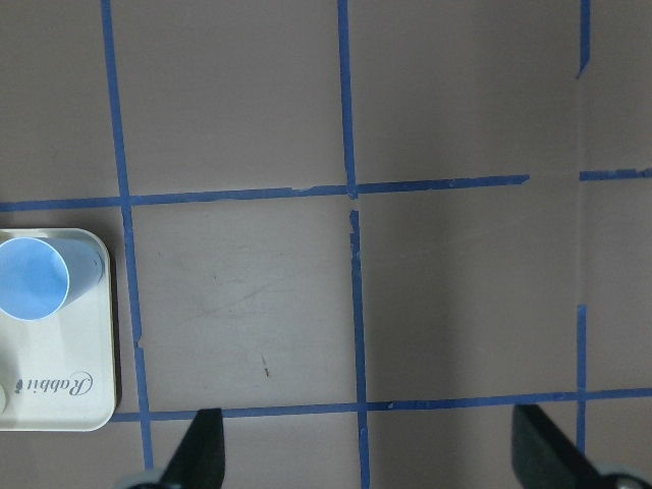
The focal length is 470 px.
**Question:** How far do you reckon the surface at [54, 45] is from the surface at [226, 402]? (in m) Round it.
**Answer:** Just about 0.42 meters.

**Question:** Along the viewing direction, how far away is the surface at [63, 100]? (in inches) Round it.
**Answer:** I'd say 19 inches.

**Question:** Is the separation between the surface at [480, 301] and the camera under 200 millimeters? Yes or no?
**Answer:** no

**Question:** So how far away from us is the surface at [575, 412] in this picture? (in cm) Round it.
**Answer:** I'd estimate 52 centimeters.

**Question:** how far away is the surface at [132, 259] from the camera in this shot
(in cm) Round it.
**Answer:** Roughly 51 centimeters.

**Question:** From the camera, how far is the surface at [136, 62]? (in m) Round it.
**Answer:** The camera is 0.48 meters from the surface at [136, 62].

